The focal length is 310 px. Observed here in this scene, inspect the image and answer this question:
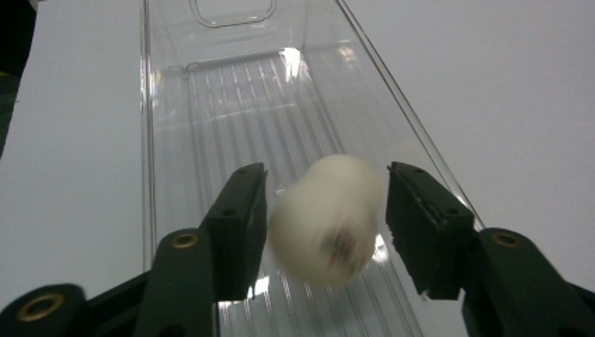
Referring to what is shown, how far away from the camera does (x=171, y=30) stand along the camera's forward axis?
239mm

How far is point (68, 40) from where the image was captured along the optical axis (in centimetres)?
24.8

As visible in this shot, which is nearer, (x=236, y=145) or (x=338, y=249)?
(x=338, y=249)

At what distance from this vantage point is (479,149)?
20.0cm

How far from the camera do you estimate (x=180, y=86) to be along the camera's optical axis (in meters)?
0.22

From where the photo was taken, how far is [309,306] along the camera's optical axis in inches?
5.91

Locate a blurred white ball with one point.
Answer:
[323, 233]

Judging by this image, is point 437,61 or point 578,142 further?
point 437,61

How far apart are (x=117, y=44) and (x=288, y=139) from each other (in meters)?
0.17

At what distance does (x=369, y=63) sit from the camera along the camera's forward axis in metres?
0.24

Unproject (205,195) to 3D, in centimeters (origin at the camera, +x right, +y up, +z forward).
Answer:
(-5.4, -1.6, 17.8)

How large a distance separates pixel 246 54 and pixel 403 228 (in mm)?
200

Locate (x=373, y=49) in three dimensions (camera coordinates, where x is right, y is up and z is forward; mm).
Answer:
(62, 97, 248)

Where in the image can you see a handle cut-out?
(232, 10)

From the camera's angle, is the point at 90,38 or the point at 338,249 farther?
the point at 90,38

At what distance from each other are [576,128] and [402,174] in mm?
205

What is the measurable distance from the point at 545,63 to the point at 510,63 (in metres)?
0.03

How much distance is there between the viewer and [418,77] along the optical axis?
0.23 meters

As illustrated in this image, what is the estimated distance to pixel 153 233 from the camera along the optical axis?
16.6cm
